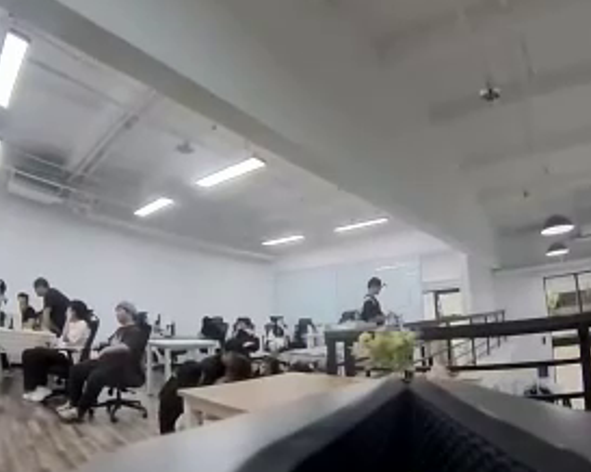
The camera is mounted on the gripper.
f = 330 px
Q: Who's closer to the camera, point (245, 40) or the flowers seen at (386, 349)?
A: The flowers seen at (386, 349) is nearer the lens.
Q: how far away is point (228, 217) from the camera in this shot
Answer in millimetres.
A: Close to 6735 millimetres.
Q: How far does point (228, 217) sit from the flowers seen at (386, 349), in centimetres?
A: Looks like 605.3 centimetres.
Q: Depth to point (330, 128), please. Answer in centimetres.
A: That's 216.6 centimetres.
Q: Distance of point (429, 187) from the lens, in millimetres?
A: About 3563 millimetres.
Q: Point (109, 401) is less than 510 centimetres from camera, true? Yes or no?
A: yes
